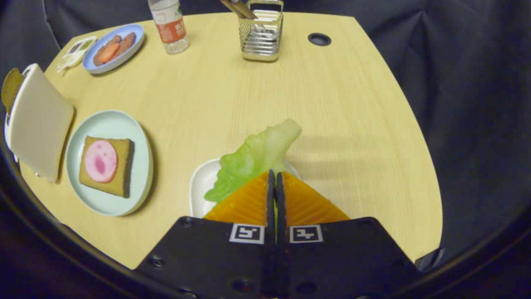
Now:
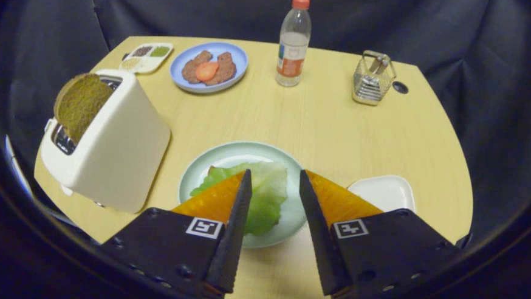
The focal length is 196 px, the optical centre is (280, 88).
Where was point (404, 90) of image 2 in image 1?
[326, 42]
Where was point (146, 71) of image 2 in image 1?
[73, 64]
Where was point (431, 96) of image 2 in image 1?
[369, 49]
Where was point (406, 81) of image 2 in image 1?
[331, 33]
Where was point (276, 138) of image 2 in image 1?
[143, 107]
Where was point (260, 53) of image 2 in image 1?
hidden
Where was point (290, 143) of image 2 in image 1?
[154, 111]
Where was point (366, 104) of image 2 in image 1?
[258, 60]
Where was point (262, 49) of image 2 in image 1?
hidden
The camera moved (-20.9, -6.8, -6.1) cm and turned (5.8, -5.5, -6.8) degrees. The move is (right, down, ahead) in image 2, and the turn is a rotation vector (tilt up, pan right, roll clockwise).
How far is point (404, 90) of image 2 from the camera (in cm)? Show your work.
In image 1: (326, 42)
Lens distortion: too large to triangulate
Depth ≈ 49.8 cm
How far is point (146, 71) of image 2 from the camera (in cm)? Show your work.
In image 1: (73, 64)
Lens distortion: too large to triangulate
Depth ≈ 44.4 cm
